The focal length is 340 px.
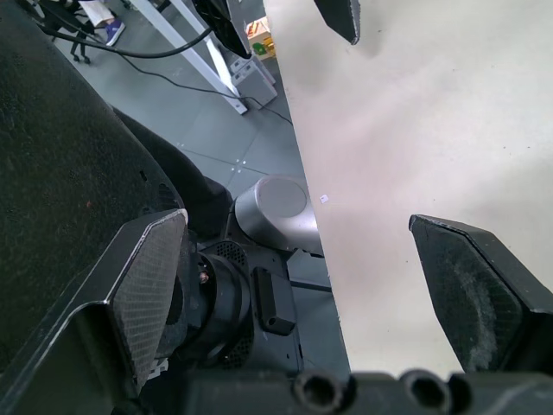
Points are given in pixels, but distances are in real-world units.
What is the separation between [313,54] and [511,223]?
0.179 meters

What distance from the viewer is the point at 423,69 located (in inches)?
7.59

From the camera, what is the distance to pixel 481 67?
17.4 cm

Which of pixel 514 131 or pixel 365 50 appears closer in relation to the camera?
pixel 514 131

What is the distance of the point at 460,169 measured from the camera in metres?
0.159

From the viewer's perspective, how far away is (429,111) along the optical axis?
0.181 metres

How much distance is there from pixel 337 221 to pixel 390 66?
4.07 inches

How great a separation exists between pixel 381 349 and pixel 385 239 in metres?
0.051

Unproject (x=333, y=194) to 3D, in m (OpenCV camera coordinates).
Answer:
(0.034, -0.007, 0.195)

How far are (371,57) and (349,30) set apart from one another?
23 millimetres

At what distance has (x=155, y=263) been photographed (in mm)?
81

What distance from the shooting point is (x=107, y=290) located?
6.2cm

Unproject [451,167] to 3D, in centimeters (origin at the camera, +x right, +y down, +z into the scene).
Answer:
(8.6, -1.9, 16.2)

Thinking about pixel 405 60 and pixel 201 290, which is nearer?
pixel 405 60

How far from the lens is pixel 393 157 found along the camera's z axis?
0.182 metres

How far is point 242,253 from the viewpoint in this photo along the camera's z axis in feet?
1.112

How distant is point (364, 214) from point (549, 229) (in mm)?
78

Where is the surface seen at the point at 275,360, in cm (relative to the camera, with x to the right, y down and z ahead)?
(0.1, 13.7, 30.0)

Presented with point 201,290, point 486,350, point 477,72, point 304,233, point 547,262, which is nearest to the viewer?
point 486,350

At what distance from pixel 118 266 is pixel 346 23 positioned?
0.666ft

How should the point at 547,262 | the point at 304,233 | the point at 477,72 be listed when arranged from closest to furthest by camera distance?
1. the point at 547,262
2. the point at 477,72
3. the point at 304,233

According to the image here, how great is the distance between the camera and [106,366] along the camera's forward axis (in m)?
0.063

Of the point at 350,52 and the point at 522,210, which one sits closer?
the point at 522,210
